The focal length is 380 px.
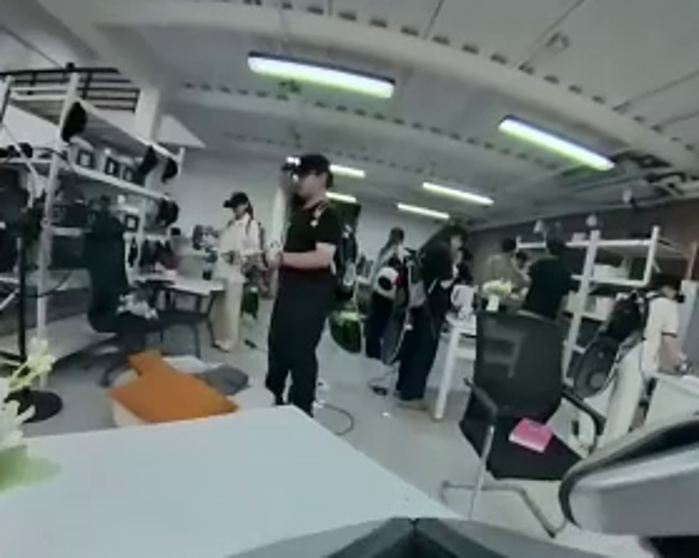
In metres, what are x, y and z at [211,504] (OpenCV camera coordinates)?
(-0.193, 0.293, 0.444)

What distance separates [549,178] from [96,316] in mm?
5257

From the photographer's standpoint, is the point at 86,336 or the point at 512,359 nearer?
the point at 512,359

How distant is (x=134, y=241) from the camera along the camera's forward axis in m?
3.35

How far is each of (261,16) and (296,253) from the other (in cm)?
204.9

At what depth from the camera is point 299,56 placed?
11.007ft

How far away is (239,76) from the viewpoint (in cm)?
402.8

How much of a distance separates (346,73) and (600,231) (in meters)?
3.53

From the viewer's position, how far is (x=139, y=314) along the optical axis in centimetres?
268.7

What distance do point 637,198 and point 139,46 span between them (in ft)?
17.92

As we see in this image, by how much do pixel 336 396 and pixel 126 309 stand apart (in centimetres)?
173.1

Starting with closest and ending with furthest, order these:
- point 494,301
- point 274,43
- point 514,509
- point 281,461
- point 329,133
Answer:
1. point 281,461
2. point 514,509
3. point 494,301
4. point 274,43
5. point 329,133

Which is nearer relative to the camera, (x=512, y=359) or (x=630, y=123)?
(x=512, y=359)

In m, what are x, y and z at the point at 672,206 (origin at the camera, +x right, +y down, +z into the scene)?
(3.566, -0.954, 3.365)

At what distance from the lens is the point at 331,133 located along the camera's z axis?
16.424ft

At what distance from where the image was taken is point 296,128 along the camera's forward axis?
199.12 inches

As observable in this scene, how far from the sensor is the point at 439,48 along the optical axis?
270.3 cm

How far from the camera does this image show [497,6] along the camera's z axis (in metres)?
2.10

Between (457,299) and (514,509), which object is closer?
(514,509)

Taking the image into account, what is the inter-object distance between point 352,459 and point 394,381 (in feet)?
9.36

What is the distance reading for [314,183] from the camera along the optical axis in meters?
1.94

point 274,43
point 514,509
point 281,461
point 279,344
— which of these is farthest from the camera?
point 274,43

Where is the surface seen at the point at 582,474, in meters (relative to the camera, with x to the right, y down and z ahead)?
(0.101, 0.085, 0.132)
